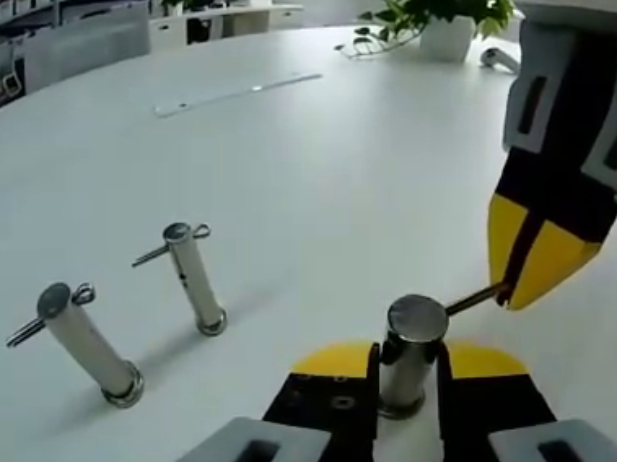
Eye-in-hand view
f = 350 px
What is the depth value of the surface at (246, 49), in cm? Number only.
78.5
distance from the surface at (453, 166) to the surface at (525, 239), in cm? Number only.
20.3
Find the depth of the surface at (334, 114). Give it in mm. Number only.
408
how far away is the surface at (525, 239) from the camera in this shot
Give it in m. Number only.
0.120
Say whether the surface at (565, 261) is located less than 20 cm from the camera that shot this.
Yes.
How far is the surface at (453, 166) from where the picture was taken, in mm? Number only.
305
